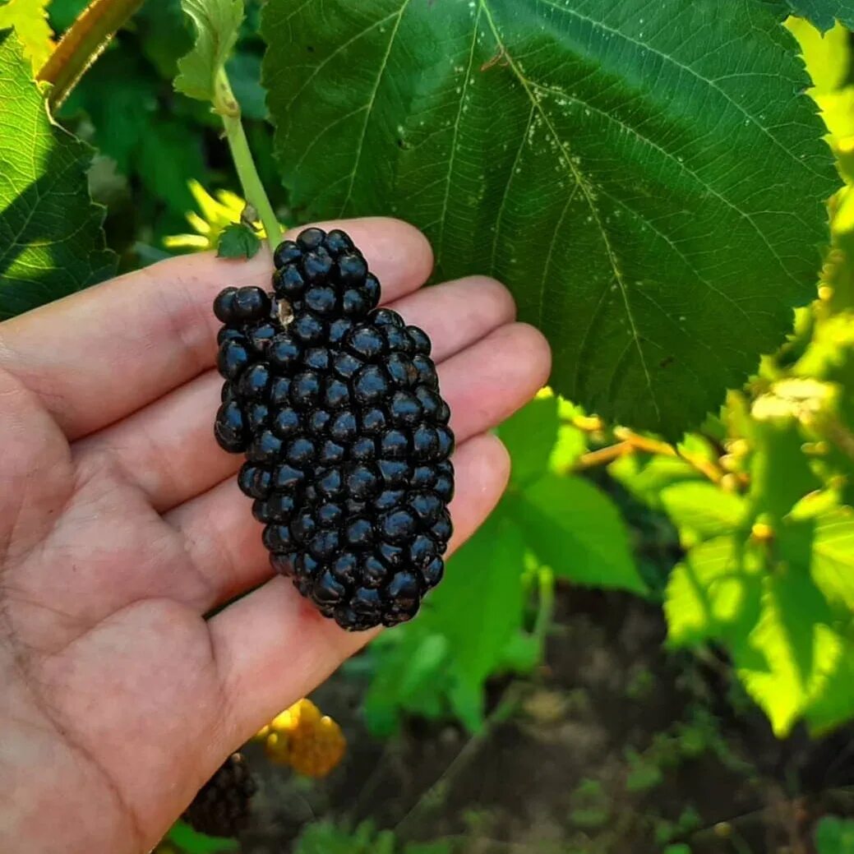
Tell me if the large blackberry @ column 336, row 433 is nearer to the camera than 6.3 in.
no

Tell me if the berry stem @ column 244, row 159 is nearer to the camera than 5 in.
no

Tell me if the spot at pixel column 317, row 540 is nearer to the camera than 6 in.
no

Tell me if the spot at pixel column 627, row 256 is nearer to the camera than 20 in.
yes

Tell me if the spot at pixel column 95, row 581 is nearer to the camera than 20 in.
yes

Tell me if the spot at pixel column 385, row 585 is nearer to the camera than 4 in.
no

